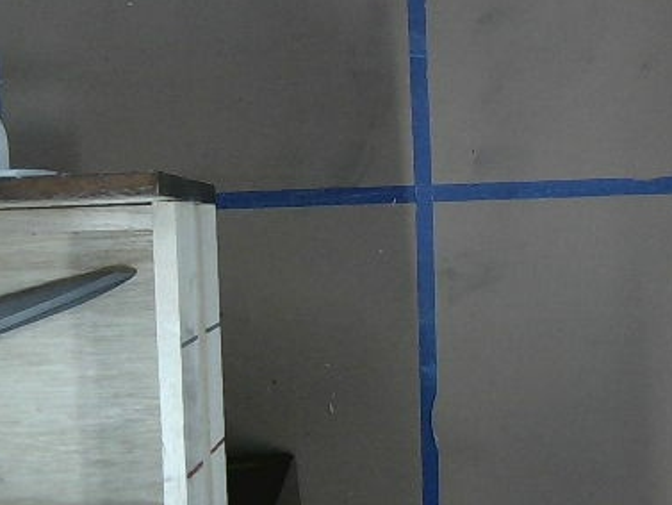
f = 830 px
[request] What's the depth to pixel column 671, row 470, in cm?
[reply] 47.7
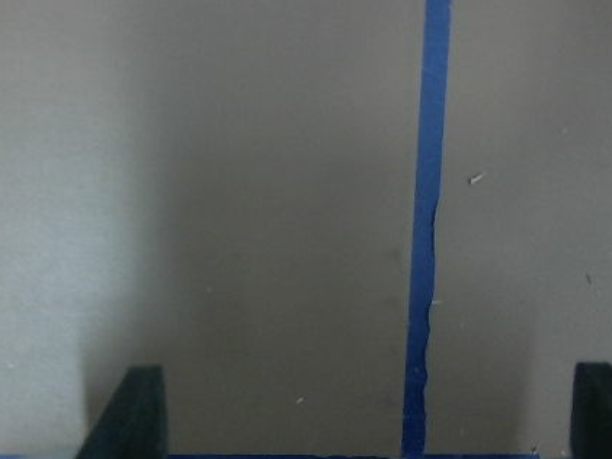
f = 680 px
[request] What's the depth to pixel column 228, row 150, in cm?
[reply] 26.2
